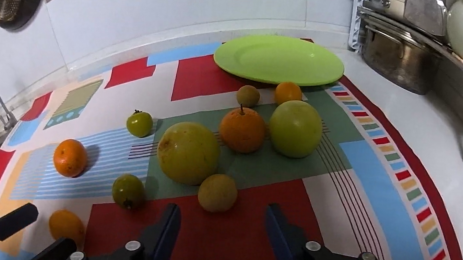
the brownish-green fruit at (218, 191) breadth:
2.7 cm
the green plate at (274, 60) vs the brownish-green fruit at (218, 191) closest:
the brownish-green fruit
